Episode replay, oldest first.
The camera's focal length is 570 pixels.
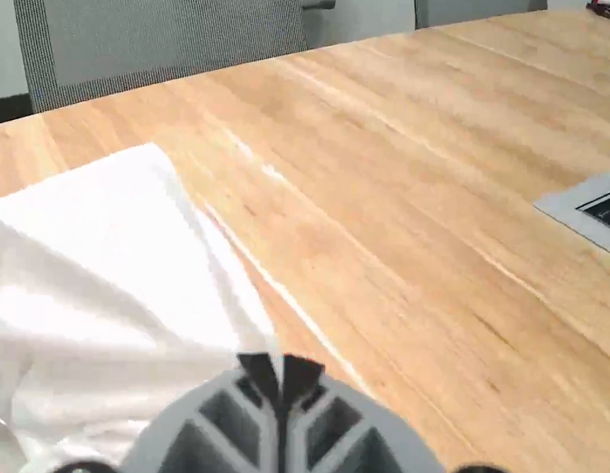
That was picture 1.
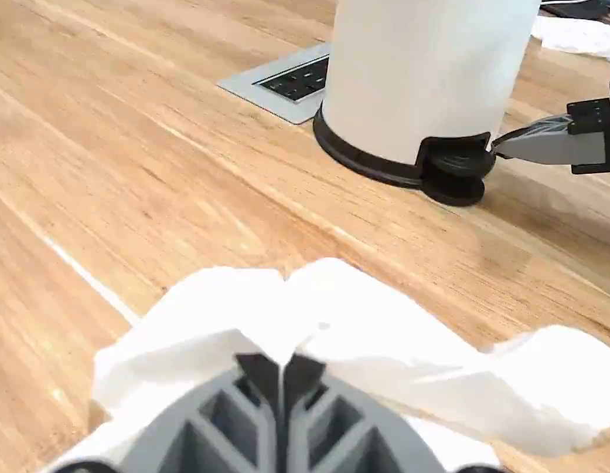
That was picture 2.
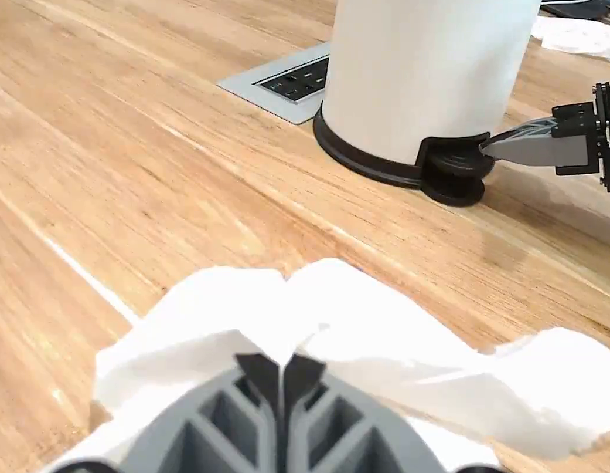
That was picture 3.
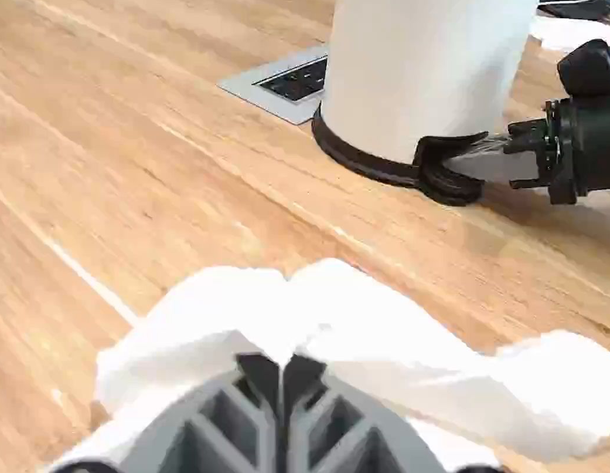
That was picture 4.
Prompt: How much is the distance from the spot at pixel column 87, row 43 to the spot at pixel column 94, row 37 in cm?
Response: 2.4

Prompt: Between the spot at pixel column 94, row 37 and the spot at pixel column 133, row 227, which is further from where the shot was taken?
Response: spot at pixel column 94, row 37

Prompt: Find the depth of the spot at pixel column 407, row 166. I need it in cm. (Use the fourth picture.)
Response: 49.7

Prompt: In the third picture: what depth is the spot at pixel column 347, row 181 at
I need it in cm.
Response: 50.3

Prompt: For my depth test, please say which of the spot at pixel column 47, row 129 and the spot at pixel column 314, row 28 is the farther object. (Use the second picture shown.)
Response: spot at pixel column 314, row 28

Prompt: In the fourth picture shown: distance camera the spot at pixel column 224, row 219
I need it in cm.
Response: 44.3

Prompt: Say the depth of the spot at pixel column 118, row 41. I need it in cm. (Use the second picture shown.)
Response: 68.3

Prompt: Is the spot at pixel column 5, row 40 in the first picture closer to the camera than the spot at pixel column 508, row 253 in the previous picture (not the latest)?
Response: nope

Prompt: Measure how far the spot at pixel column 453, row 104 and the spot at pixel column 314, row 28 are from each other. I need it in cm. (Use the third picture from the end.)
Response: 39.2

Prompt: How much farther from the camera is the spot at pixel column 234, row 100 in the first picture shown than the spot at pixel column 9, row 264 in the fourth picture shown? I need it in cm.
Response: 34.5

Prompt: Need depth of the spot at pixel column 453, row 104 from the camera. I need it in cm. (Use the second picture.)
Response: 46.2

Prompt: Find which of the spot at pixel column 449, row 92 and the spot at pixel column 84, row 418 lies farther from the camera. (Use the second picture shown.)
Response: spot at pixel column 449, row 92

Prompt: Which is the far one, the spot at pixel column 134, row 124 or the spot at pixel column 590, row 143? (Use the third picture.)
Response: spot at pixel column 134, row 124

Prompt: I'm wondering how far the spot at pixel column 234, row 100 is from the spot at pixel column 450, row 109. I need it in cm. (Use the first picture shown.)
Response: 27.6

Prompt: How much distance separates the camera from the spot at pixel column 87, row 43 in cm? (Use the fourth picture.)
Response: 66.9

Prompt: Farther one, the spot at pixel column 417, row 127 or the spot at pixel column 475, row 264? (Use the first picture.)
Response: spot at pixel column 417, row 127

